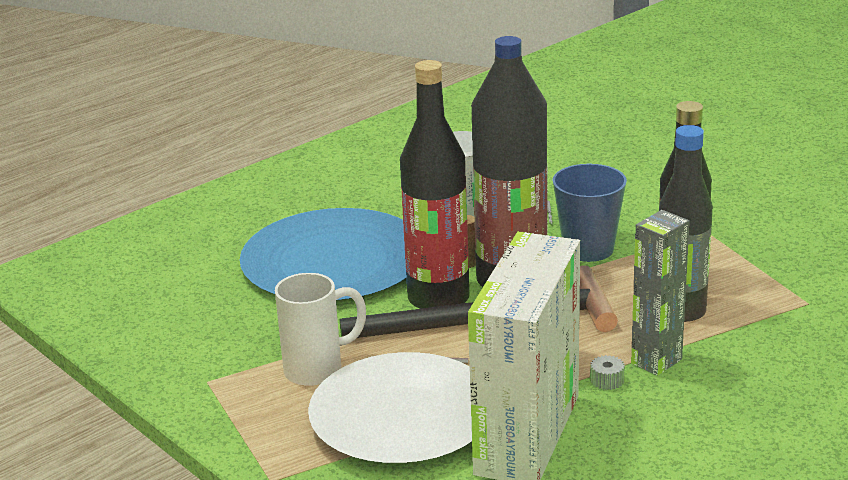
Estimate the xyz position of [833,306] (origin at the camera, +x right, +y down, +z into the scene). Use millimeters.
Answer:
(482, 78, 1701)

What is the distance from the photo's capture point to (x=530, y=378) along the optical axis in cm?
137.0

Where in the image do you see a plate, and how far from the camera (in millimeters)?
[329, 249], 1865 millimeters

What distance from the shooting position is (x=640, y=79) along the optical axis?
2.313 meters

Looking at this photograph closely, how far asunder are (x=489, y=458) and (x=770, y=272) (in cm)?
52.6

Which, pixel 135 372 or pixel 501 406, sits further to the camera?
pixel 135 372

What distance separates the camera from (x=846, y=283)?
174.5cm

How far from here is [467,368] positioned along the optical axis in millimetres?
1583

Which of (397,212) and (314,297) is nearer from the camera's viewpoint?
(314,297)

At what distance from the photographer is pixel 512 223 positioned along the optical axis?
170.5 centimetres

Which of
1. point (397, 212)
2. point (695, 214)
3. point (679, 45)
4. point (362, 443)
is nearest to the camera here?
point (362, 443)

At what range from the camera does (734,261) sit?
5.904 ft

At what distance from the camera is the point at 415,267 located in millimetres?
1711

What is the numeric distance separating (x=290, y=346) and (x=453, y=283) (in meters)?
0.233

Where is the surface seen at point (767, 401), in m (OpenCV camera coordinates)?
(0.367, 0.173, 1.543)

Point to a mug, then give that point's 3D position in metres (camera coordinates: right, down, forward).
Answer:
[312,326], at (-0.121, 0.094, 1.567)

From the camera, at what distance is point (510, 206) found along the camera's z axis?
1694mm

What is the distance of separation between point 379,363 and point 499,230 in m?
0.230

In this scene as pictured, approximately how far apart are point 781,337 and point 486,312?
45.9 centimetres
